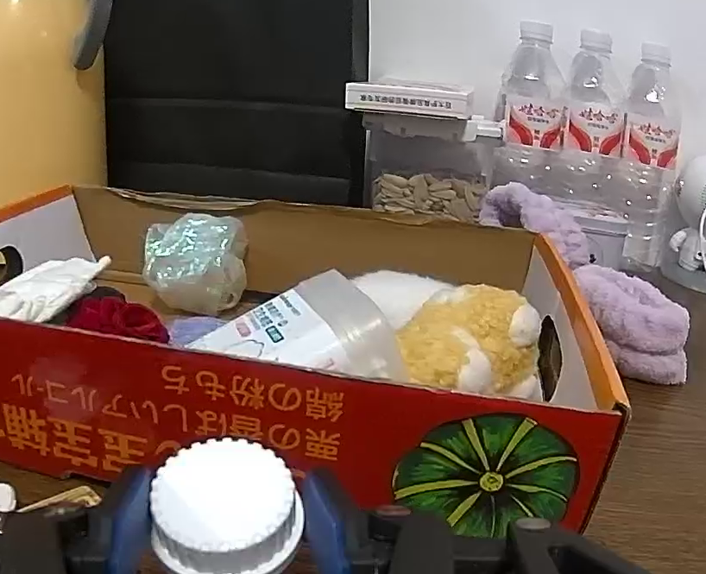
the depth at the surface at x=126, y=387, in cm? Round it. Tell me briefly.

21 centimeters.

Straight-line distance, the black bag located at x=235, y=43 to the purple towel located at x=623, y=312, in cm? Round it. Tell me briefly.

About 40 centimeters.

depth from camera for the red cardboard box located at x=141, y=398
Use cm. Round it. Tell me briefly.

21 centimeters or so.

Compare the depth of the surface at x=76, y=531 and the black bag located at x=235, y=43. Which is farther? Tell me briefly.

The black bag located at x=235, y=43 is the farther one.

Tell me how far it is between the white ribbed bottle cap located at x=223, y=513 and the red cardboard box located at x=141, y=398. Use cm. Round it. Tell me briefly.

Estimated: 9 centimeters.

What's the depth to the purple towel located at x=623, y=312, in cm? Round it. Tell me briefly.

The depth is 37 centimeters.

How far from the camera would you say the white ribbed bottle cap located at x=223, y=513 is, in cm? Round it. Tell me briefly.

About 13 centimeters.

